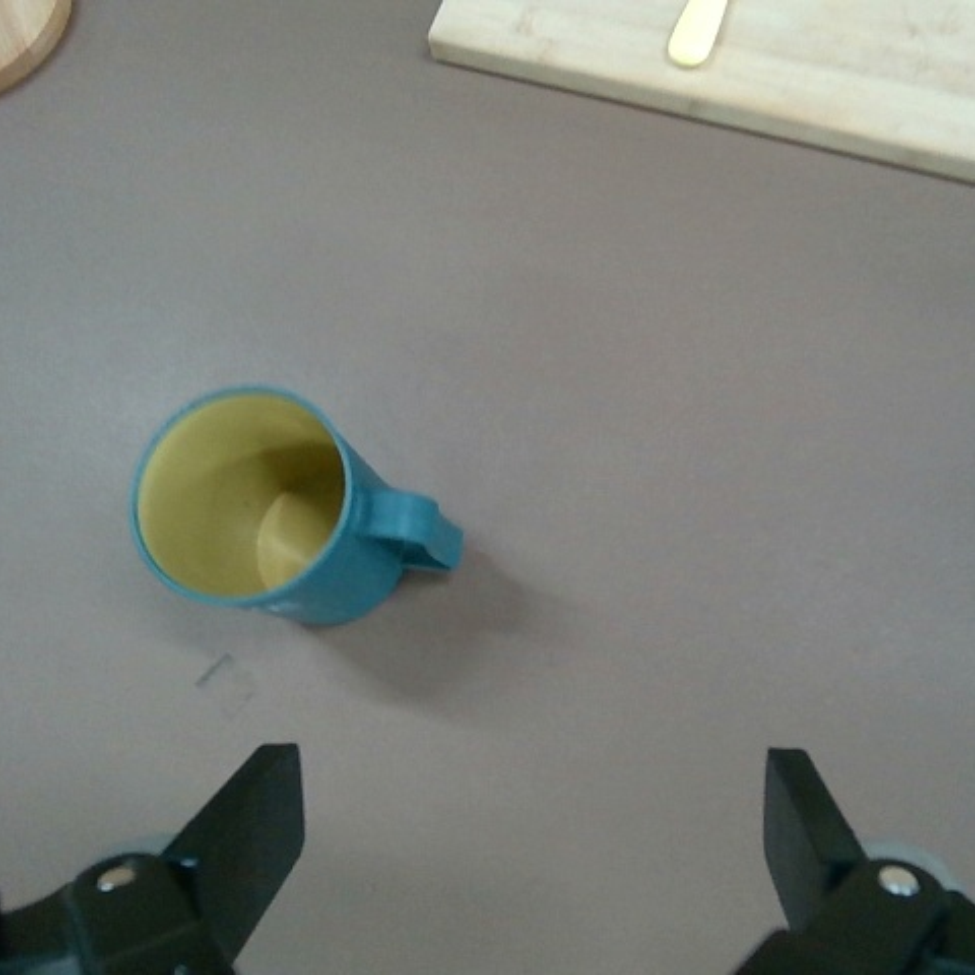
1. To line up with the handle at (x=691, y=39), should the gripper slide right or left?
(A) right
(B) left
(A)
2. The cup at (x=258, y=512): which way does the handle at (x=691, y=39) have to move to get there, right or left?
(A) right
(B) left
(B)
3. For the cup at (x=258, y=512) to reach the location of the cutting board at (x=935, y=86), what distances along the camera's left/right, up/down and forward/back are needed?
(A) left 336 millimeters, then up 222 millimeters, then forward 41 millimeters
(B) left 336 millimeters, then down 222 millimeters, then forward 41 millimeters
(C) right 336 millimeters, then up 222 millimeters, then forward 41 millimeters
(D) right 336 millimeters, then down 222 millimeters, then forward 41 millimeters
(C)
